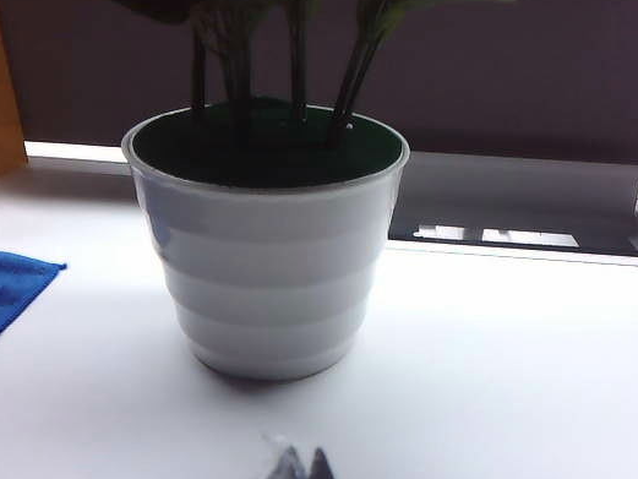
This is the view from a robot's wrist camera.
Which sits further from the lens, the surface at 458,226 or the surface at 142,419? -> The surface at 458,226.
I want to know how far the surface at 187,467 is from the camera. -> 28.2 cm.
Camera distance of the surface at 437,294? -> 42.4 cm.
Which is at less depth: the surface at 555,294 or the surface at 278,298? -> The surface at 278,298.
Compute the norm of the vector from the surface at 187,467 to the surface at 142,419. -> 4.5 cm.
Estimate, in the real 3D scene, the distance from the surface at 245,108 to the surface at 555,294. -> 27.8 cm.
